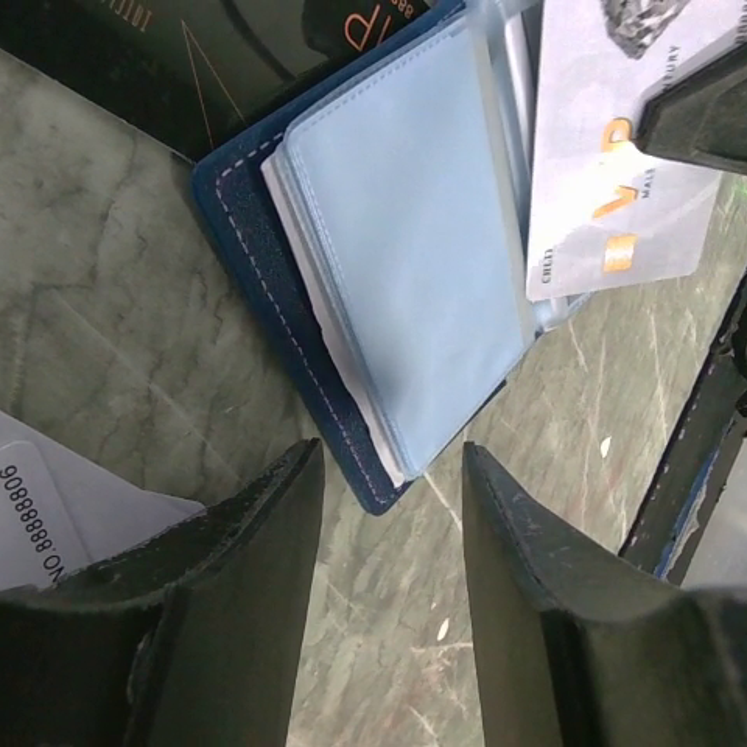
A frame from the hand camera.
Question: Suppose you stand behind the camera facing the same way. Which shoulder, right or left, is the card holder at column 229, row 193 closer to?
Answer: left

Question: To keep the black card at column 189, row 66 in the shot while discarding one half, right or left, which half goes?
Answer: right

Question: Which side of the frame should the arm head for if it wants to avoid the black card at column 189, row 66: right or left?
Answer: right

